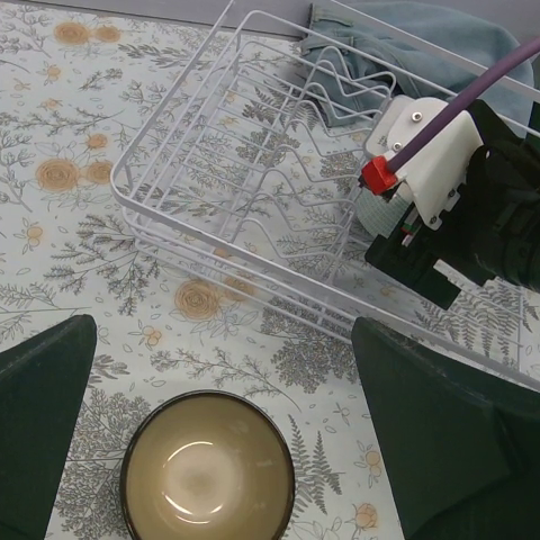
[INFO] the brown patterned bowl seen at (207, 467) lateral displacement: left by 0.5 inches
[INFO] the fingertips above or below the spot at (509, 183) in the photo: below
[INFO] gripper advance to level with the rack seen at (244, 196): 10.6 inches
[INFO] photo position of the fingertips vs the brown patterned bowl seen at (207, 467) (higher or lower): higher
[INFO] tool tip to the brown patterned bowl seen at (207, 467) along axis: 0.8 inches
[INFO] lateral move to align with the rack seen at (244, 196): right by 0.7 inches
